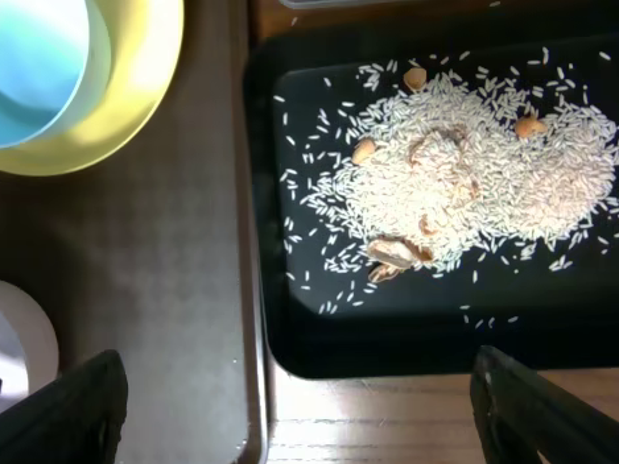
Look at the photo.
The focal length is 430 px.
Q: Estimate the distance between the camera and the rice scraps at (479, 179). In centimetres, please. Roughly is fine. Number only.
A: 25
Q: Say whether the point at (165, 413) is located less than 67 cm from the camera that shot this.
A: Yes.
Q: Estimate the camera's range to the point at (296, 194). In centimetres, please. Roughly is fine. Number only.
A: 26
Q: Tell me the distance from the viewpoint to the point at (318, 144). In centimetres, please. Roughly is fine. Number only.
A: 26
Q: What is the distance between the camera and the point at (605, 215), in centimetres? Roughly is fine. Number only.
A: 26
